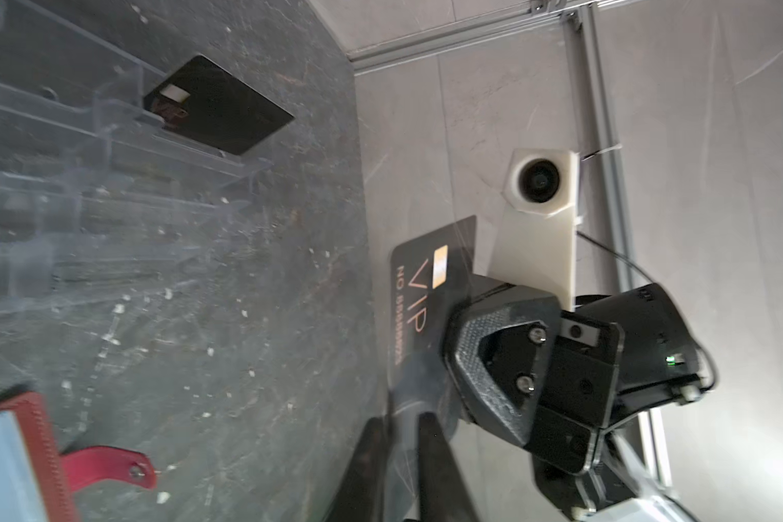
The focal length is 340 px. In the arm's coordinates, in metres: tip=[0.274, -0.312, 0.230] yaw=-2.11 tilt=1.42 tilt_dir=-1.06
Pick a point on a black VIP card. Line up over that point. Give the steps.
Black VIP card: pixel (415, 291)
Going straight down, the gripper lands: left of the picture
Error right in the picture ≈ -0.010 m, ignoring height (the point only appears right of the landing spot because of the viewpoint)
Error up in the picture ≈ 0.037 m
Picture right, in the arm's axes = (cos(yaw), sin(yaw)) = (cos(-2.11), sin(-2.11)) = (-0.513, -0.858)
Picture up, in the arm's axes = (-sin(yaw), cos(yaw)) = (0.858, -0.513)
Move = error right · picture right + error up · picture up = -0.010 · (-0.513, -0.858) + 0.037 · (0.858, -0.513) = (0.037, -0.010) m
Target = tip + move = (0.274, -0.312) + (0.037, -0.010) = (0.311, -0.322) m
Distance to move = √(0.037² + (-0.010)²) = 0.038 m
Lined up before the move (within 0.02 m)? 0.038 ≥ 0.02, so no
